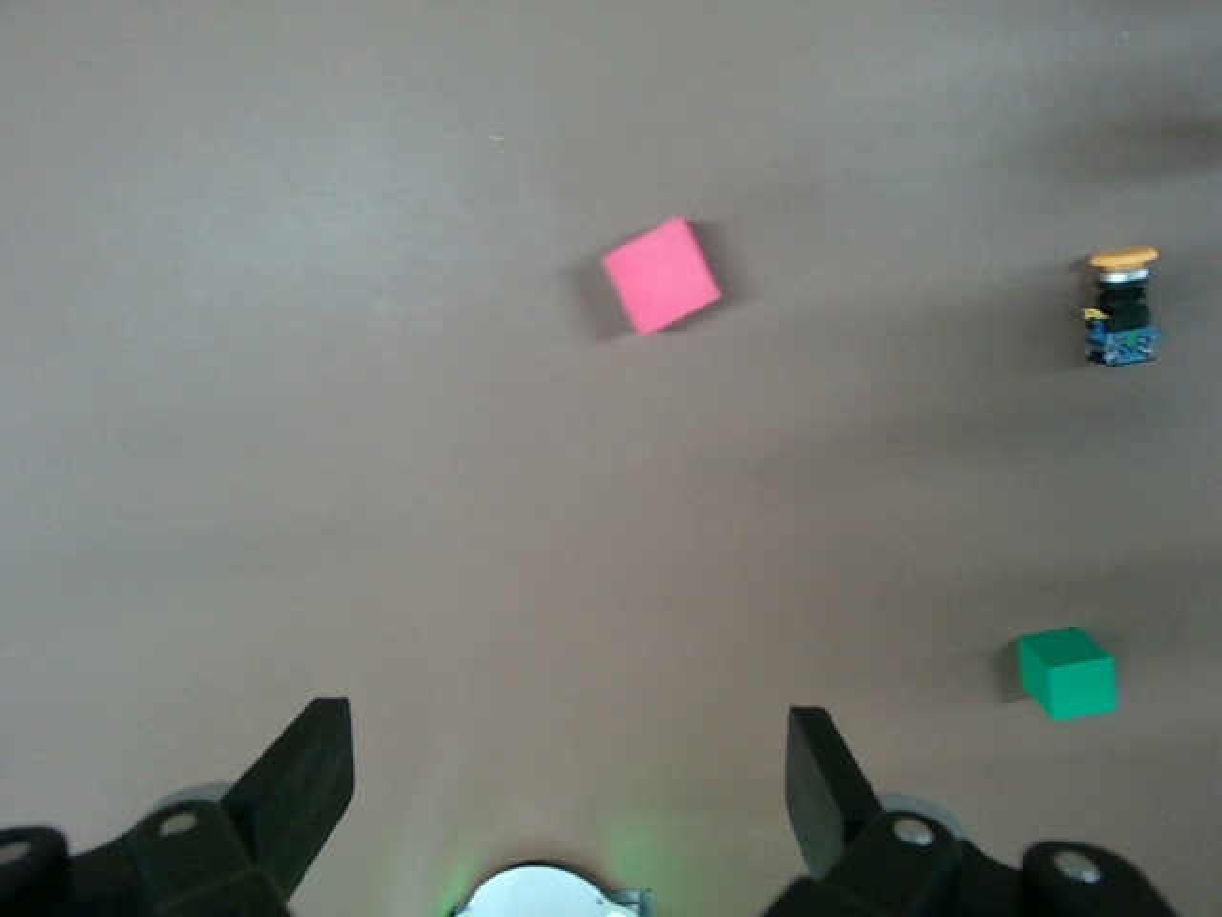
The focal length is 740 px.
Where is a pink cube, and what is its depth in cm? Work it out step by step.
Position in the image: (659, 272)
Endpoints: (640, 234), (682, 318)
Apparent span = √((682 - 640)² + (318 - 234)²) = 94 px
Real span ≈ 6.2 cm
Depth = focal length × real span / apparent span = 740 × 6.2 / 94 = 48.8 cm
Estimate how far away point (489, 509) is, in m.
0.606
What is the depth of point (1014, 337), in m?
0.553
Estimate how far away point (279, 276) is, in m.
0.560
